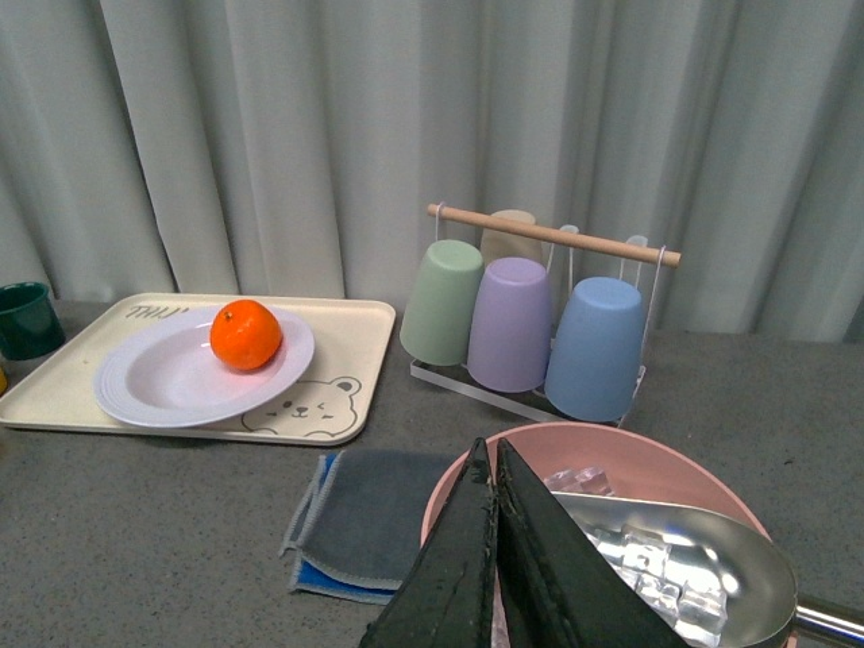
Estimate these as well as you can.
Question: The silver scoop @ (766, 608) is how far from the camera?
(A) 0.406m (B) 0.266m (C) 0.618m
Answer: (B) 0.266m

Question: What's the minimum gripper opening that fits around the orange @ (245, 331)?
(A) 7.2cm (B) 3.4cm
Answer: (A) 7.2cm

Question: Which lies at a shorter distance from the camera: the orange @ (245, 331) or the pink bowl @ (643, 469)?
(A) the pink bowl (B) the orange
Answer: (A) the pink bowl

